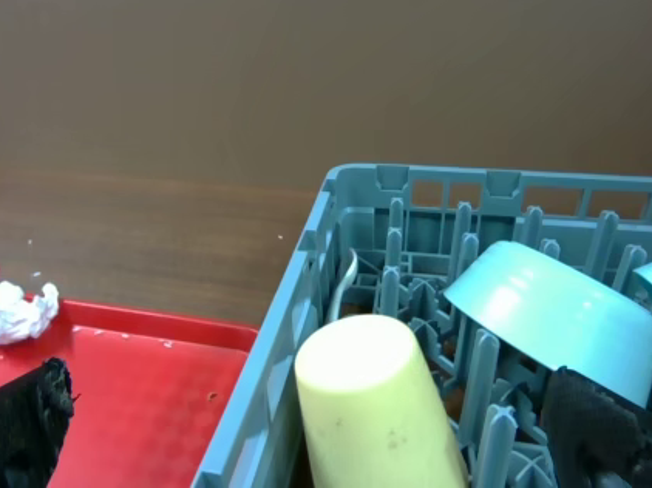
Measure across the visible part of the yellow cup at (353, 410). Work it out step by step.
Real size ≈ 6.2 cm
Endpoints: (302, 420), (438, 396)
Size in pixels = √((438 - 302)² + (420 - 396)²) = 138 px
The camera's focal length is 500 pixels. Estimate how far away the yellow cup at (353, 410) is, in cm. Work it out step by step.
Distance from the camera = focal length × real size / size in pixels = 500 × 6.2 / 138 = 22.5 cm
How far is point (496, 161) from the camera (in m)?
0.595
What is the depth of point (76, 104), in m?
0.703
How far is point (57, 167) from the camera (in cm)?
75.8
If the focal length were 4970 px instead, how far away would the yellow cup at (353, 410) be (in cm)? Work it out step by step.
Distance from the camera = focal length × real size / size in pixels = 4970 × 6.2 / 138 = 223.3 cm
